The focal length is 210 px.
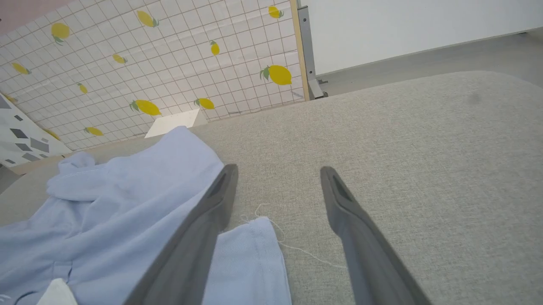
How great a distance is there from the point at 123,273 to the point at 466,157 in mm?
367

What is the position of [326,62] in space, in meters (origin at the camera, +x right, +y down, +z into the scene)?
(0.235, -0.384, 0.883)

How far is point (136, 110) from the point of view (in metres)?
0.847

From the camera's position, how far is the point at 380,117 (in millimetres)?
279

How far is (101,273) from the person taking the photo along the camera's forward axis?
20.7 cm

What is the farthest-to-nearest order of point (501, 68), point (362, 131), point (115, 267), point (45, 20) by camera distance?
point (501, 68)
point (45, 20)
point (362, 131)
point (115, 267)

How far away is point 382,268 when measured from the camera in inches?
2.36

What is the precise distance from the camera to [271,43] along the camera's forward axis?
0.674m

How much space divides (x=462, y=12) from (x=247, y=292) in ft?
3.731

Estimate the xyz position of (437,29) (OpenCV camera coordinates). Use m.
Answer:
(0.649, -0.487, 0.789)

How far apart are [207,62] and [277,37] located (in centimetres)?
25.3

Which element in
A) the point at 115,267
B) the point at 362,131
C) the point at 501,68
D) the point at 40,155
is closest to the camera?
the point at 115,267

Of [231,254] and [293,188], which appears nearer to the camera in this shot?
[231,254]

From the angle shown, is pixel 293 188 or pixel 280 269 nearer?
pixel 280 269

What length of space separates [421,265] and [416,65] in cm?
99.8

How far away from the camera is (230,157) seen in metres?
0.286

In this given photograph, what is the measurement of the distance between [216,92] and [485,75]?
0.739m

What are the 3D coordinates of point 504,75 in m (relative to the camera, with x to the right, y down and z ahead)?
(0.355, -0.119, 0.301)

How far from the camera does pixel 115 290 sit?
0.627 feet

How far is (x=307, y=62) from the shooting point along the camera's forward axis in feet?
2.833

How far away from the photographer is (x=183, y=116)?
32.75 inches

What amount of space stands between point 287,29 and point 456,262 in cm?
68.6

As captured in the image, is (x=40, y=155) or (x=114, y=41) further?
(x=40, y=155)
